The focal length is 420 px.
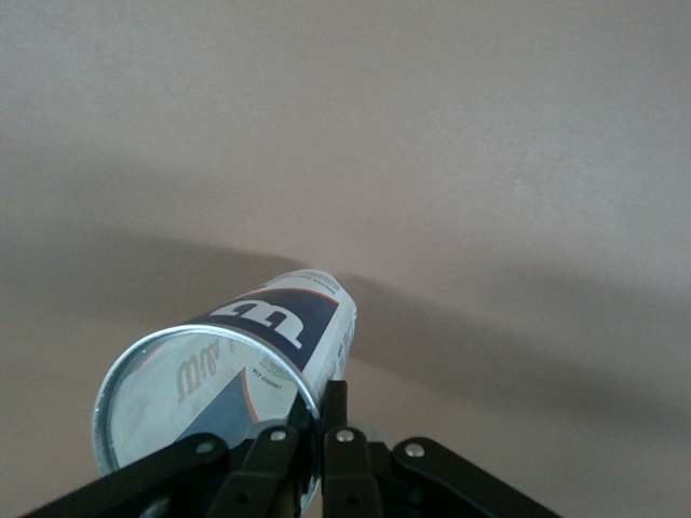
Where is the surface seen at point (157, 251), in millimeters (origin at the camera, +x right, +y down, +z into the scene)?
(-167, -10, 362)

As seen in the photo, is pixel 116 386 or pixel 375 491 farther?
pixel 116 386

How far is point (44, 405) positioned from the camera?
389 millimetres

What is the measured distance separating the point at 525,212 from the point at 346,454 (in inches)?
12.44

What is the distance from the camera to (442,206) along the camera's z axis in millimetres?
364

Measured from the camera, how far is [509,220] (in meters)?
0.37

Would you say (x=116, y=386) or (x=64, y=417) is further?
(x=64, y=417)

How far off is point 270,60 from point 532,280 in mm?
295

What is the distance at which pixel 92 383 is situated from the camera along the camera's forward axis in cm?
38.6

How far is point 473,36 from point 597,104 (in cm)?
12.1

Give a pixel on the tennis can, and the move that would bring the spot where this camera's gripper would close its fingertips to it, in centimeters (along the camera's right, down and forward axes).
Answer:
(233, 372), offset (-4.7, -0.7, 4.5)

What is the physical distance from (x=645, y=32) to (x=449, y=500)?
1.335ft

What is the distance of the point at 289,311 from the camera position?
0.18 meters

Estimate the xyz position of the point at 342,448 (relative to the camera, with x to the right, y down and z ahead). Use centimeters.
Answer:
(-0.2, 5.1, 11.5)

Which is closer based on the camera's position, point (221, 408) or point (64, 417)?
point (221, 408)

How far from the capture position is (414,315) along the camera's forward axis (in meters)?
0.39

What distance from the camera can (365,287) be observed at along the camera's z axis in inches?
14.84

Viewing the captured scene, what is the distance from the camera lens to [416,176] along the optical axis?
1.172 feet
